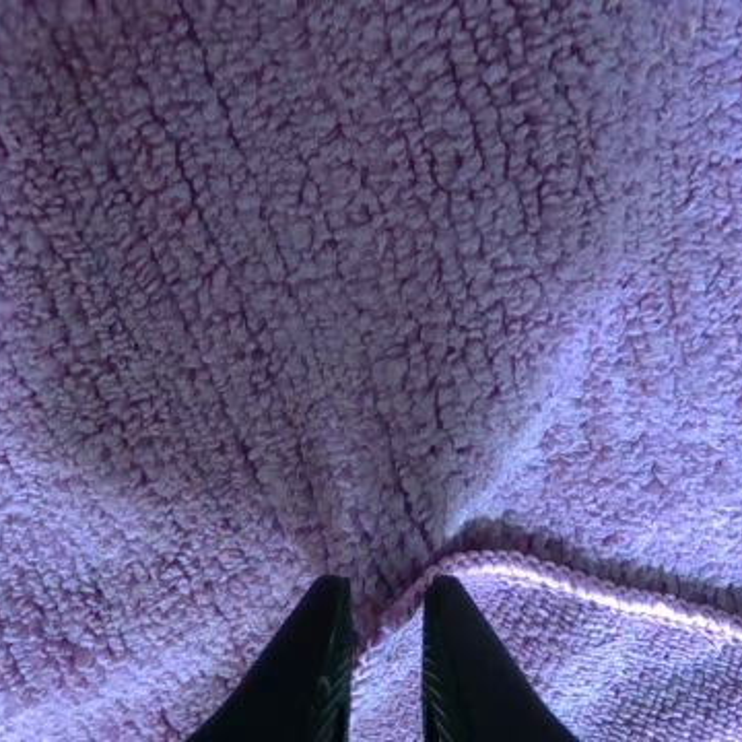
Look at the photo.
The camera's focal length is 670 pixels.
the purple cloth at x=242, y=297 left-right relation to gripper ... left
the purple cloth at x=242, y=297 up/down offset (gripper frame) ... 4 centimetres up
